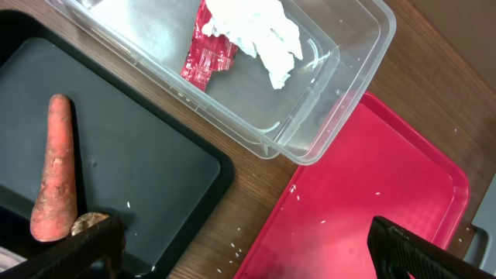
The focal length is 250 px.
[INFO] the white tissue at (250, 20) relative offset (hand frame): 0.2 cm to the right / 6.9 cm up / 23.9 cm forward
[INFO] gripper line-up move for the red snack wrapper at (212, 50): 4.1 cm to the left / 3.8 cm up
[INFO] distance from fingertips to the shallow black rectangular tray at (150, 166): 22.8 cm
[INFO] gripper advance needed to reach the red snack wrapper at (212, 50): 23.0 cm
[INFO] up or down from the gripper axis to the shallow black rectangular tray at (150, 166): down
